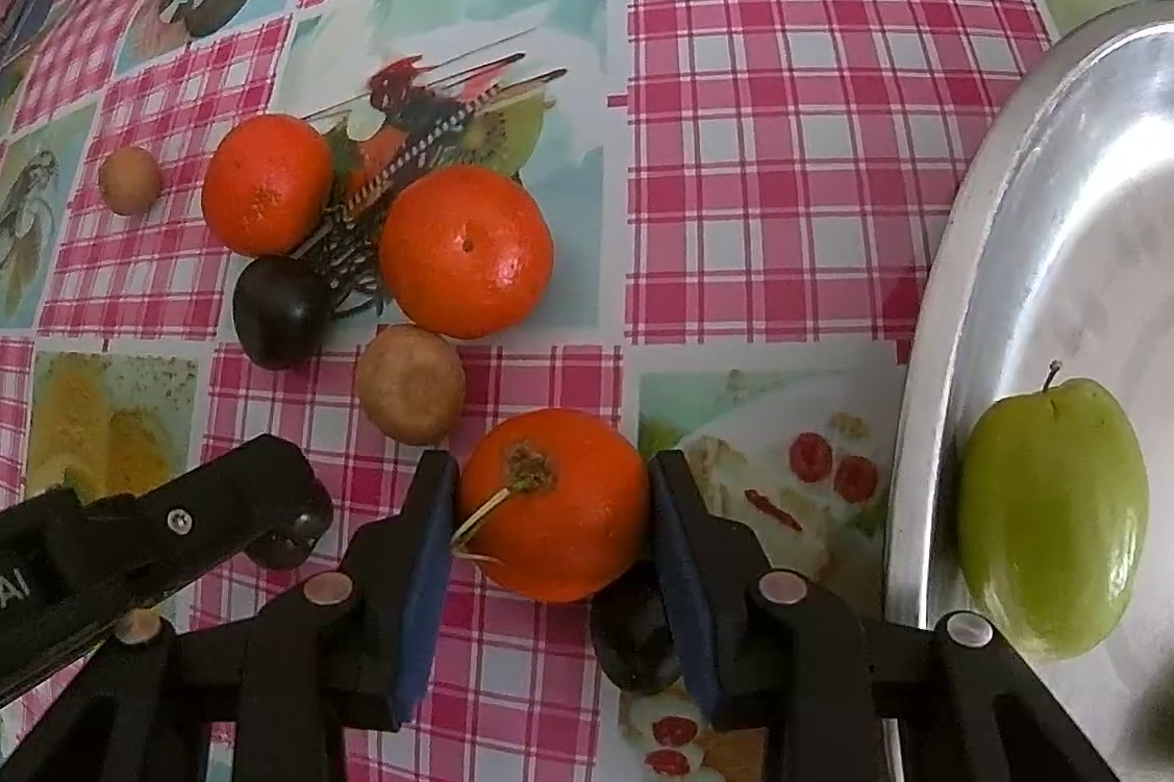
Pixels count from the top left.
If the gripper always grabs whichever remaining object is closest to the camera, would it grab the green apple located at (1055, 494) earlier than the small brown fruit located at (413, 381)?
Yes
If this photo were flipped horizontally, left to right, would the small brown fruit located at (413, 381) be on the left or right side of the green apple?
Right
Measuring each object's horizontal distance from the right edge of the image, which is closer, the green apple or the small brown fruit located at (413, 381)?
The green apple
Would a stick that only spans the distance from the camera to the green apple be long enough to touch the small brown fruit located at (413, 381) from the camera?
No
